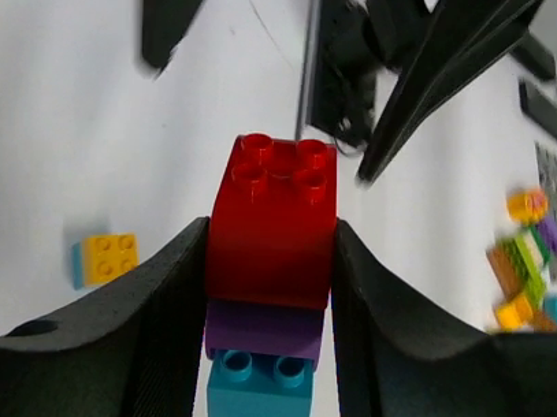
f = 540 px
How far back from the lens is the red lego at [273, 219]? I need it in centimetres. 13
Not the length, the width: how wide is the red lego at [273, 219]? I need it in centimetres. 3
